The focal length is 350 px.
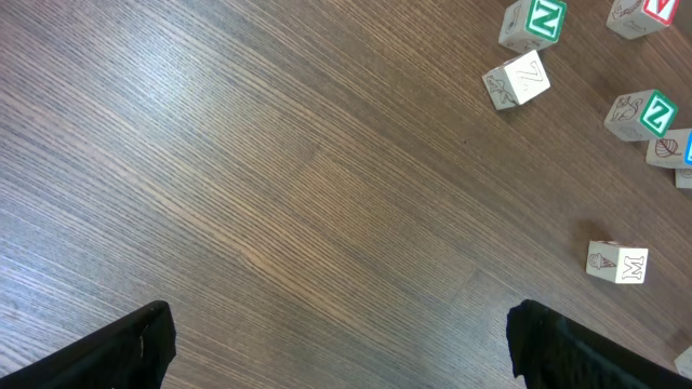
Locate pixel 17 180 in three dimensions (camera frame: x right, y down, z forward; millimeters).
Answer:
(-206, -9, 218)

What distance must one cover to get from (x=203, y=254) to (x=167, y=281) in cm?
3.0

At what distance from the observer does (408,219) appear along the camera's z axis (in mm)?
274

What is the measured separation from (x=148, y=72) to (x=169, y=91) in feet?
0.055

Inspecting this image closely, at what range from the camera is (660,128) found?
27.9 cm

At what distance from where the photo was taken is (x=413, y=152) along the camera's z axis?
0.887 ft

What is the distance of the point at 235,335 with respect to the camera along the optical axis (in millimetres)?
253

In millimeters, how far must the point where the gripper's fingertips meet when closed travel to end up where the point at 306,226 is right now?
165

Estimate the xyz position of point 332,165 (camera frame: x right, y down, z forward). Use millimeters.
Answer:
(-11, -22, 258)

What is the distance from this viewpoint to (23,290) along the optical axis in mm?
223

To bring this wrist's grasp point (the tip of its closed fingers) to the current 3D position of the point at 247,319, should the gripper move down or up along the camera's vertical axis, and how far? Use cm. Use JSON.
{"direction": "down", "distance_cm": 5.6}

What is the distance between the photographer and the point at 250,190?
248 millimetres

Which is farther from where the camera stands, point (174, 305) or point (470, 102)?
point (470, 102)

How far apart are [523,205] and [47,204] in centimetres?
34.8

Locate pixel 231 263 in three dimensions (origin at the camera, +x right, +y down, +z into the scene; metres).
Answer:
(-0.082, 0.048, 0.249)

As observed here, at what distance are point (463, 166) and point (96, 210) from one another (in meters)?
0.264

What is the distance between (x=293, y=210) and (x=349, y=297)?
3.16 inches

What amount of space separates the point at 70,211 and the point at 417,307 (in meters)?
0.255

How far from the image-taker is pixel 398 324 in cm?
27.9

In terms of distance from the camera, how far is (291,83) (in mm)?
248

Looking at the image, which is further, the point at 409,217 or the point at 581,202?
the point at 581,202

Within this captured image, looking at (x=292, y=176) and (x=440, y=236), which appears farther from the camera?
(x=440, y=236)

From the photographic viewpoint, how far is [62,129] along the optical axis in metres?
0.221

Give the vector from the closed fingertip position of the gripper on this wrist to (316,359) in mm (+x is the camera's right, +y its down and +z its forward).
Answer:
(-23, 92, 172)

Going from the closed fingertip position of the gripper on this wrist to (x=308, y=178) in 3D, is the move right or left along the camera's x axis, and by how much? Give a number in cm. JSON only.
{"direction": "left", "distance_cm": 2.7}

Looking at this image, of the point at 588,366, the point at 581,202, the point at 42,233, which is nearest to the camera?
the point at 588,366

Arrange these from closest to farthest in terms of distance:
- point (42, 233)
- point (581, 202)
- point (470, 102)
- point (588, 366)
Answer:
point (588, 366) < point (42, 233) < point (470, 102) < point (581, 202)
